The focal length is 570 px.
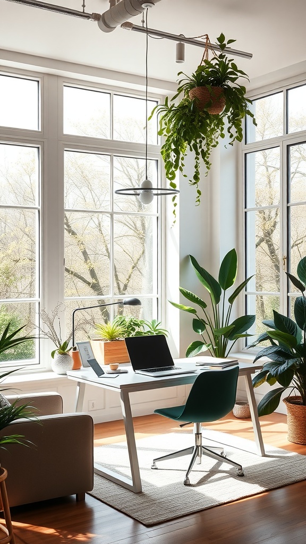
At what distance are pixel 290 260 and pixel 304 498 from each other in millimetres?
2603

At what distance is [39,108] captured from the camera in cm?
528

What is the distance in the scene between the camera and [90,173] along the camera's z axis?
18.4ft

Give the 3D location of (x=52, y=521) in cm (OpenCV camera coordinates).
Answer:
(-56, 140, 321)

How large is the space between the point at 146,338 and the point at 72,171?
206 cm

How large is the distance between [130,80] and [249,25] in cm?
159

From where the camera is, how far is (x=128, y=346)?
410 centimetres

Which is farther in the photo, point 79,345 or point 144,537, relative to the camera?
point 79,345

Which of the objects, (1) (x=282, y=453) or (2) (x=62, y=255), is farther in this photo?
(2) (x=62, y=255)

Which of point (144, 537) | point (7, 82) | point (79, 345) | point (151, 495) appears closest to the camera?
point (144, 537)

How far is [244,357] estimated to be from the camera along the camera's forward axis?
5859mm

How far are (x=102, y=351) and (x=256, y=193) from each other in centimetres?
235

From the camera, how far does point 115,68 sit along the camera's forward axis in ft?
17.7

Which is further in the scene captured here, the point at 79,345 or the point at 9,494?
the point at 79,345

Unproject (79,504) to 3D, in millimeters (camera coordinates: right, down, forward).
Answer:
(-440, 1403, 3441)

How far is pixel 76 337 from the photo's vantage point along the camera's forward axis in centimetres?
546

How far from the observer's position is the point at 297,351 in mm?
4629

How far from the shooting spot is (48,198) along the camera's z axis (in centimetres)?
527

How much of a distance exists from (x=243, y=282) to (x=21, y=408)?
3.48 m

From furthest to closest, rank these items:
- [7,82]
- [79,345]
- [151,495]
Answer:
[7,82] > [79,345] > [151,495]

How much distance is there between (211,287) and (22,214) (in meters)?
1.92

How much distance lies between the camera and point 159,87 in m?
5.79

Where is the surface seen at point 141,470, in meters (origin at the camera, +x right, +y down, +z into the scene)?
(-0.08, 1.39, 4.00)
